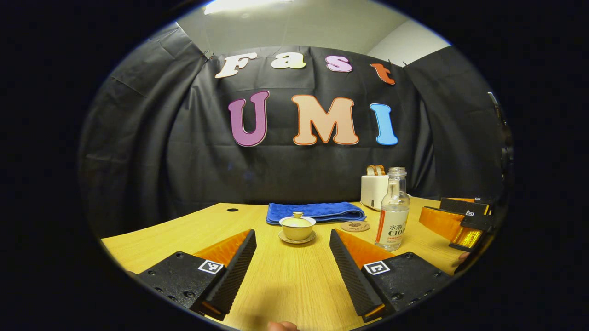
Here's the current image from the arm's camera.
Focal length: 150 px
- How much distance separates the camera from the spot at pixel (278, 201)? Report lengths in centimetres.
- 71.8cm
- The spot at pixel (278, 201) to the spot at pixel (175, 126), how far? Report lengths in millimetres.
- 724mm
